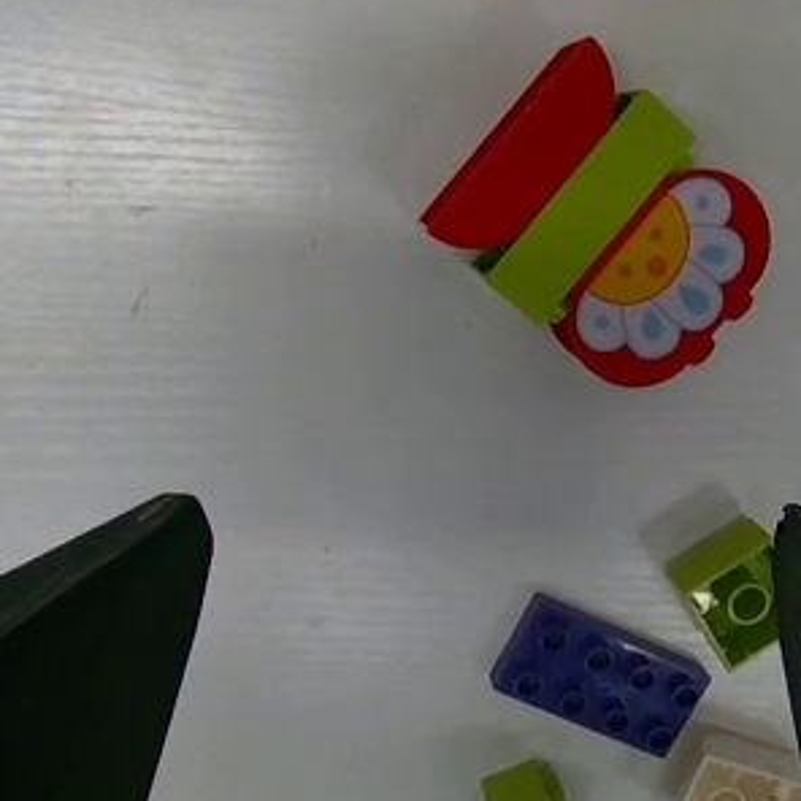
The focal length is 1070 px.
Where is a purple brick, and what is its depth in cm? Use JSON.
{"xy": [577, 667], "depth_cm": 32.5}
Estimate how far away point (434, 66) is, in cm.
28.5
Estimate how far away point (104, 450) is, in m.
0.294
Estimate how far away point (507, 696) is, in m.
0.334
